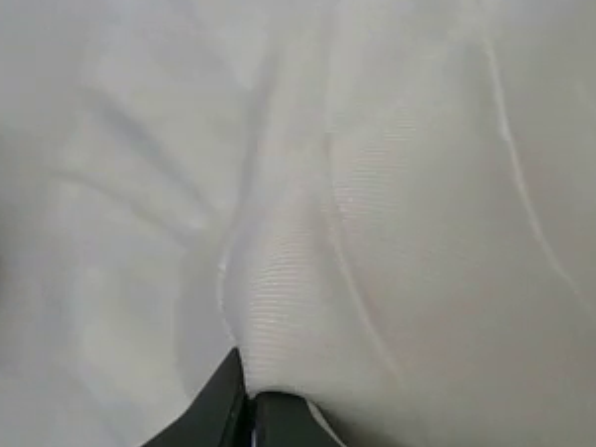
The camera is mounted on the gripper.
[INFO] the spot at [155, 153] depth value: 38 cm
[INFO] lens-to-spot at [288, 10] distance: 34 cm
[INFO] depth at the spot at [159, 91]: 38 cm
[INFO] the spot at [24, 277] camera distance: 43 cm
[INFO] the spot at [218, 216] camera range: 36 cm
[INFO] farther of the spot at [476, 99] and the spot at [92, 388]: the spot at [92, 388]
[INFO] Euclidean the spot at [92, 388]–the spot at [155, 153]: 14 cm
